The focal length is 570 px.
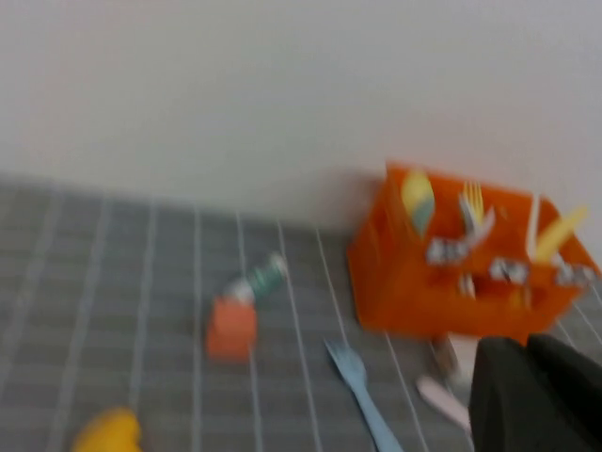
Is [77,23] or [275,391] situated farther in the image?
[77,23]

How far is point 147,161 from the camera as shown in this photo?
0.633 m

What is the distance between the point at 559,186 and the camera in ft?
2.358

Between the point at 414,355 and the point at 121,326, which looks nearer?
the point at 121,326

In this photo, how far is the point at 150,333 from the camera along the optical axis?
50.3cm

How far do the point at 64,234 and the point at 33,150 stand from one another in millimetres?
108

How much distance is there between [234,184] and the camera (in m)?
0.665

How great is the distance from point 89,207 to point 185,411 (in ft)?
0.903

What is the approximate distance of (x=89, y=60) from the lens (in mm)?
558

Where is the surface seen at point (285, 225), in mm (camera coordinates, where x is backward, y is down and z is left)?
(-696, -11, 15)

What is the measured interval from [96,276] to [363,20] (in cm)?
35.6

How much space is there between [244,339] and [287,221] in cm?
24.1

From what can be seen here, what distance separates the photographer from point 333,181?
0.678m

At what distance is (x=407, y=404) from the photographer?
0.525 metres

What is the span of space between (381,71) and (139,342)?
0.361 metres

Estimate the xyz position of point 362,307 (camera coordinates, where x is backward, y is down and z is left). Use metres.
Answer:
(-0.589, 0.076, -0.067)

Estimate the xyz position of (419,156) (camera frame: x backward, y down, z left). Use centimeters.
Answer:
(-66.9, -9.1, -14.4)

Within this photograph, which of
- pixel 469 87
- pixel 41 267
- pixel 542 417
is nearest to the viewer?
pixel 542 417

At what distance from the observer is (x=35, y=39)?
1.771 ft

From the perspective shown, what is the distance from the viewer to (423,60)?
23.33 inches

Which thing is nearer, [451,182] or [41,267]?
[41,267]

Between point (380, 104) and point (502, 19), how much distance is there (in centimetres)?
14.4

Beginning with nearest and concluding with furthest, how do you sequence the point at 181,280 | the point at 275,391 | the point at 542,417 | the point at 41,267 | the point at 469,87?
1. the point at 542,417
2. the point at 275,391
3. the point at 41,267
4. the point at 181,280
5. the point at 469,87
